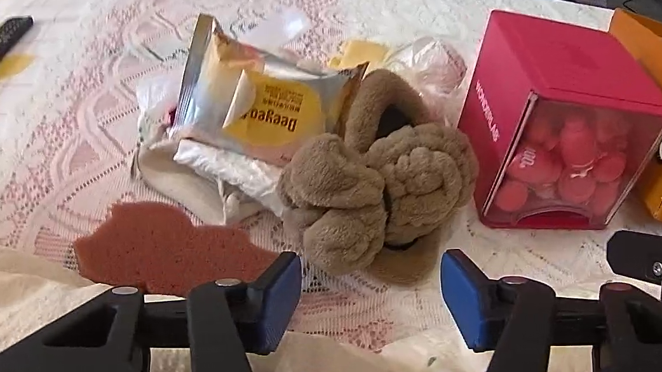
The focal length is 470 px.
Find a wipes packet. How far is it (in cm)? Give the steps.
Location: (246, 101)
Endpoints: (246, 154), (277, 56)
Size in pixels = √((277 − 246)² + (154 − 56)²) = 103 px
Actual size ≈ 6.5 cm
Depth = focal length × actual size / size in pixels = 470 × 6.5 / 103 = 29.7 cm
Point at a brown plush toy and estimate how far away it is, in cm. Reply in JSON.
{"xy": [369, 199], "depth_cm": 25.0}
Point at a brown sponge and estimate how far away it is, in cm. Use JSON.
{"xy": [150, 247], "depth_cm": 24.1}
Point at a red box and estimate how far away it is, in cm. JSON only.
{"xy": [563, 118], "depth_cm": 27.7}
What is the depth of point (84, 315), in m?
0.079
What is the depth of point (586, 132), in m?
0.286
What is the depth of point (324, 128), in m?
0.294
